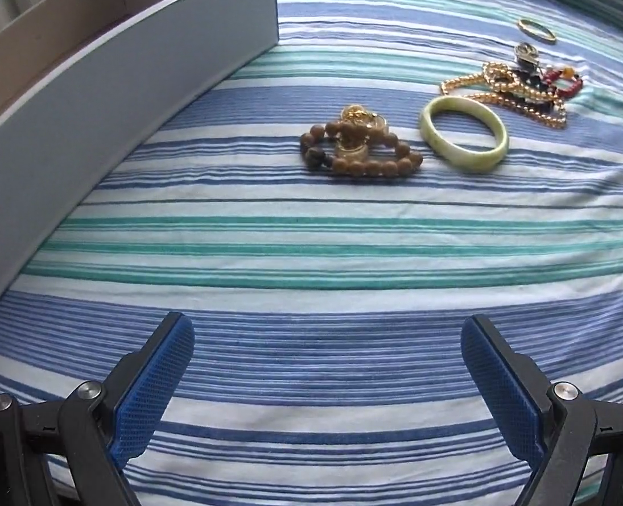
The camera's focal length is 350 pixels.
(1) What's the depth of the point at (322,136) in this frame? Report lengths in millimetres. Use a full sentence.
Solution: The range from the camera to the point at (322,136) is 246 millimetres.
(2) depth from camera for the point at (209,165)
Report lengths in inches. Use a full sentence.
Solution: The point at (209,165) appears at a camera distance of 9.4 inches.
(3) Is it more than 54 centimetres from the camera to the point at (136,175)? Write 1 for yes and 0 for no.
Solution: 0
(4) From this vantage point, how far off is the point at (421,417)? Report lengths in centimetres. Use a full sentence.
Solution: The point at (421,417) is at a depth of 16.2 centimetres.
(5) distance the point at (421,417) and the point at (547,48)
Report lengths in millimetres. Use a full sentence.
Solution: distance from the point at (421,417) to the point at (547,48) is roughly 484 millimetres
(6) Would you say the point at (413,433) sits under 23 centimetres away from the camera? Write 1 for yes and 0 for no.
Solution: 1
